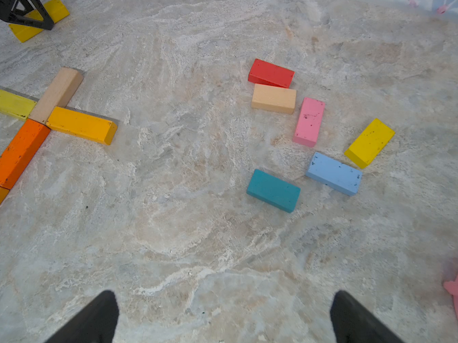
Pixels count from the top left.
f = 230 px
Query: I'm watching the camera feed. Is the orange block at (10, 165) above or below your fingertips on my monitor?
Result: Above
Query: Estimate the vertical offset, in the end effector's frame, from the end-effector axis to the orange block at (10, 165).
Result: 36 mm down
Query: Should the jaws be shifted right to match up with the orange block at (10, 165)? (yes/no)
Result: No
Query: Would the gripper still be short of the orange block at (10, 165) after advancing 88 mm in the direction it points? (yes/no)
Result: Yes
